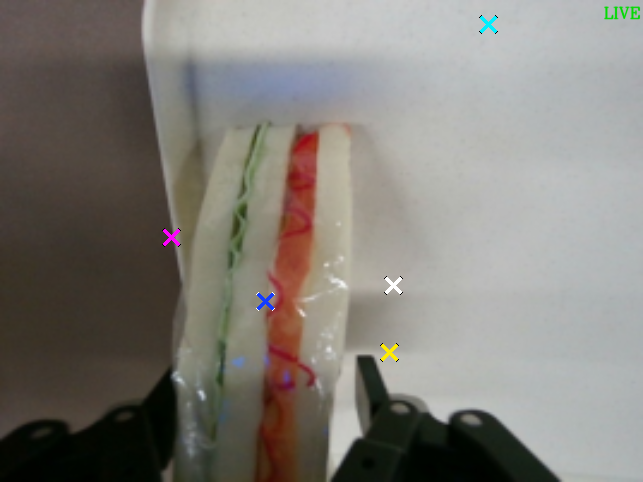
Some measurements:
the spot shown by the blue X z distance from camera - 12 centimeters
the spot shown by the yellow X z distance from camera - 19 centimeters
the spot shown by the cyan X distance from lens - 13 centimeters
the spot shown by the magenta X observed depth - 18 centimeters
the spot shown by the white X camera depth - 17 centimeters
